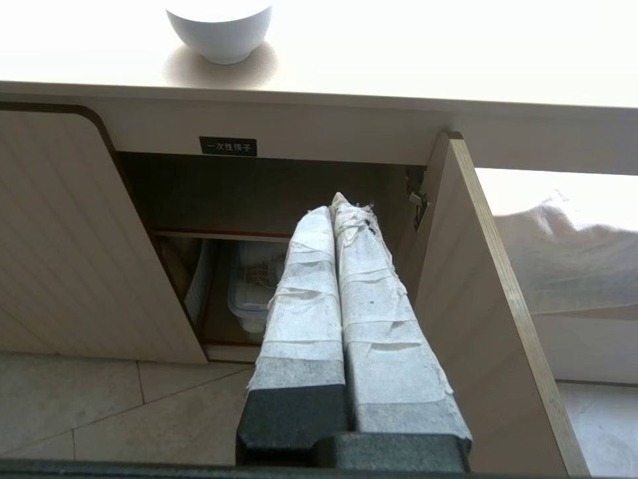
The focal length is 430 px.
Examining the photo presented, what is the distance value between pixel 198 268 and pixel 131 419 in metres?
0.464

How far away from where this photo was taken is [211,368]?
1.194 metres

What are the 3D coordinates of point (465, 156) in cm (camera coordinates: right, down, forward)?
(14.3, -8.1, 42.8)

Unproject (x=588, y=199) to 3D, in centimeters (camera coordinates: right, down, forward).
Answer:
(44.6, -6.5, 73.2)

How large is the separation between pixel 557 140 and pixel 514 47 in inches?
4.53

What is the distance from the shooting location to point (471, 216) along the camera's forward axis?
0.398 metres

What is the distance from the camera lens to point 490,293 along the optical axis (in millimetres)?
371

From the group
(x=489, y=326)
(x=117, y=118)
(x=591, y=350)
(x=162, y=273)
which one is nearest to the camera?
(x=489, y=326)

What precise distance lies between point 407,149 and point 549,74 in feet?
0.532

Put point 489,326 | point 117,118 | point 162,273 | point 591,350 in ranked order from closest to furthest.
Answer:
1. point 489,326
2. point 117,118
3. point 162,273
4. point 591,350

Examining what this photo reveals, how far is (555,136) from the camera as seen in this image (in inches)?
18.26

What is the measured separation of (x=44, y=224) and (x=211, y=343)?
558 millimetres

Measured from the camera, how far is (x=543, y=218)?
722 millimetres

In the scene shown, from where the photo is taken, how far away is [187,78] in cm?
42.8

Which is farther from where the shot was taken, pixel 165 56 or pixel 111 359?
pixel 111 359

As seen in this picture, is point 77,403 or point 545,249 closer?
point 545,249

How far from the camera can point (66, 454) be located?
3.362 feet

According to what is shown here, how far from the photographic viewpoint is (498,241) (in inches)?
14.82

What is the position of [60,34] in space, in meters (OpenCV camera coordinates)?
(-0.283, -0.225, 0.457)

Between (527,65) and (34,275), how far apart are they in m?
0.834

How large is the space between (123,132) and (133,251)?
0.245 meters

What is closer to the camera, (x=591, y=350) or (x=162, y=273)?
(x=162, y=273)

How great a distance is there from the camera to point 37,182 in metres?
0.540
